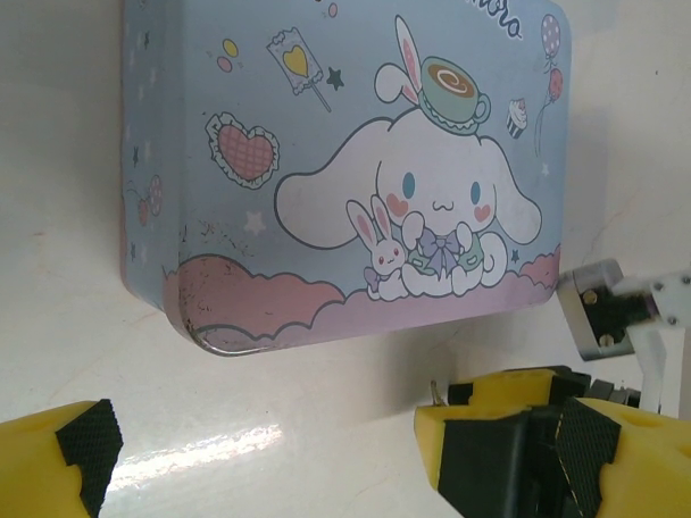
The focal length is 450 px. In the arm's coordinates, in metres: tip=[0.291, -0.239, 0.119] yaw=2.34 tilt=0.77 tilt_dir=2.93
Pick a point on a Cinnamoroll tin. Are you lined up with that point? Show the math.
Cinnamoroll tin: pixel (350, 167)
Going straight down, the gripper lands at: (170, 336)
Gap right in the picture ≈ 0.027 m
Gap up in the picture ≈ 0.058 m
Picture right, in the arm's axes = (cos(yaw), sin(yaw)) = (cos(2.34), sin(2.34)) = (-0.696, 0.718)
Picture up, in the arm's axes = (-sin(yaw), cos(yaw)) = (-0.718, -0.696)
Move = gap right × picture right + gap up × picture up = 0.027 × (-0.696, 0.718) + 0.058 × (-0.718, -0.696) = (-0.060, -0.021) m
Target = tip + move = (0.291, -0.239) + (-0.060, -0.021) = (0.231, -0.260) m
Distance to move = √((-0.060)² + (-0.021)²) = 0.064 m
Lined up (within 0.02 m)? 0.064 ≥ 0.02, so no
